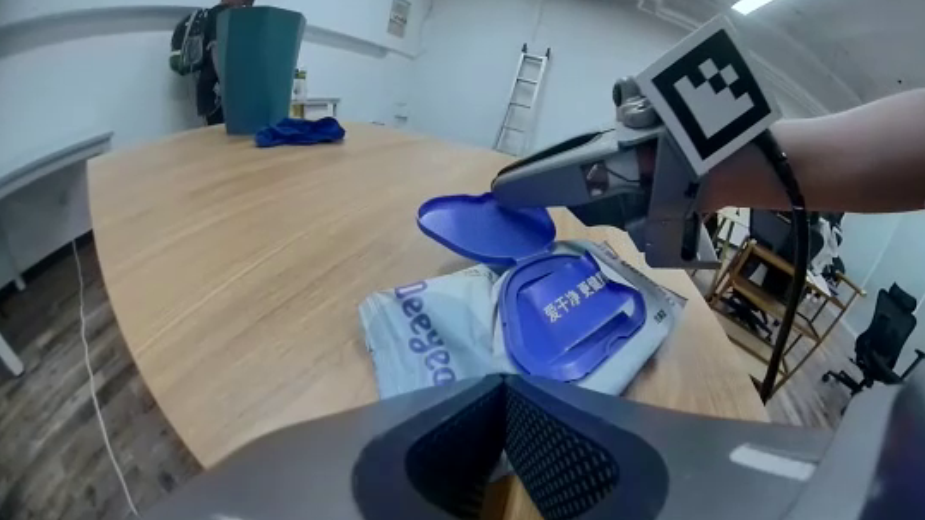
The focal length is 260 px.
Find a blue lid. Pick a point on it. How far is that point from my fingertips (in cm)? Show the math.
Where the fingertips would meet: pixel (518, 366), depth ≈ 11.0 cm
Blue lid: pixel (481, 229), depth ≈ 18.0 cm
Forward = object depth − fingertip depth = 18.0 − 11.0 = 7.0 cm
Right of the fingertips ≈ -2.2 cm
Down from the fingertips ≈ -6.6 cm
Total distance = √(forward² + right² + down²) = √(7.0² + (-2.2)² + (-6.6)²) = 9.9 cm
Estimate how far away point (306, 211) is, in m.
0.213
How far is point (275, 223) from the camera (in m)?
0.184
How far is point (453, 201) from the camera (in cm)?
19.1
